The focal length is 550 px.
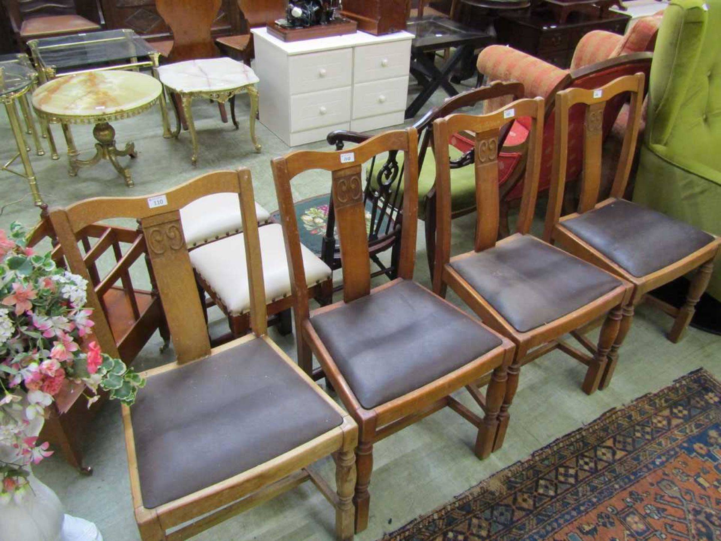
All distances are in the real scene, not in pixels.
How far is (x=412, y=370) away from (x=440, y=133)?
0.63 metres

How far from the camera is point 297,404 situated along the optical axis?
3.85ft

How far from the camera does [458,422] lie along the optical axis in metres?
1.71

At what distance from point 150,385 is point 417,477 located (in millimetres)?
776

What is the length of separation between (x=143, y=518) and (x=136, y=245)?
2.33ft

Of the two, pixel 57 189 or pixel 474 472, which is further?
pixel 57 189

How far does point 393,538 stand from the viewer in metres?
1.40

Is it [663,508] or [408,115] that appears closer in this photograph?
[663,508]

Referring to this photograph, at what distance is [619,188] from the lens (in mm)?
1931

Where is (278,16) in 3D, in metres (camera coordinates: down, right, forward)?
(-1.77, -0.57, 3.85)

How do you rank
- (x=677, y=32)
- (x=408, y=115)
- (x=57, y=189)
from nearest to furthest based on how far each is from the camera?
1. (x=677, y=32)
2. (x=57, y=189)
3. (x=408, y=115)

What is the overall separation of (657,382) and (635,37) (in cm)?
128

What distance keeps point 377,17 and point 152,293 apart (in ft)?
7.41

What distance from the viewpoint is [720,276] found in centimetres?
193

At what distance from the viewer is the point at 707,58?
1908 millimetres

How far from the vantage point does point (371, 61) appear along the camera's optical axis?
3273 mm

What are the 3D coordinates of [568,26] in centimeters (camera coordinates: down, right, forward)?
(-183, 156, 416)

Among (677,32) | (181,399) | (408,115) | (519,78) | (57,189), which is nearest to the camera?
(181,399)

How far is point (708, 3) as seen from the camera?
1.84m

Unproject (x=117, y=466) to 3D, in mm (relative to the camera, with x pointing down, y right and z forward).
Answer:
(544, -674, 1533)

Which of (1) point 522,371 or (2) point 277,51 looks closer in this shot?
(1) point 522,371

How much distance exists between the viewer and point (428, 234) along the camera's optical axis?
6.85 ft

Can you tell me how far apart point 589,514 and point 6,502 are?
136 centimetres
